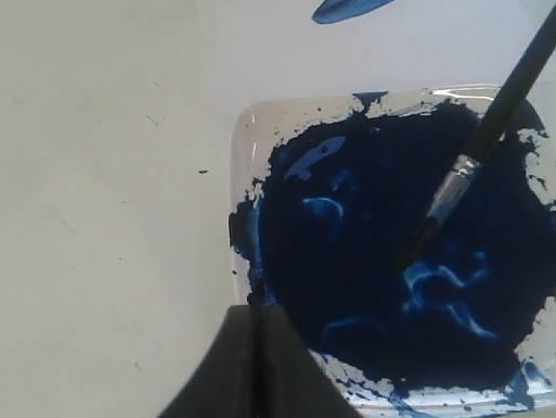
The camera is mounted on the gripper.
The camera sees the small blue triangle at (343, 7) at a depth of 51 centimetres.
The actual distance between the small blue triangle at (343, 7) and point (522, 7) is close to 17 centimetres.
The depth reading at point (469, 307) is 35 centimetres.
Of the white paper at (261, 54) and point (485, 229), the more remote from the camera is the white paper at (261, 54).
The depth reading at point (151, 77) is 45 centimetres.
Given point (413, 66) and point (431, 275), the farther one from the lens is point (413, 66).
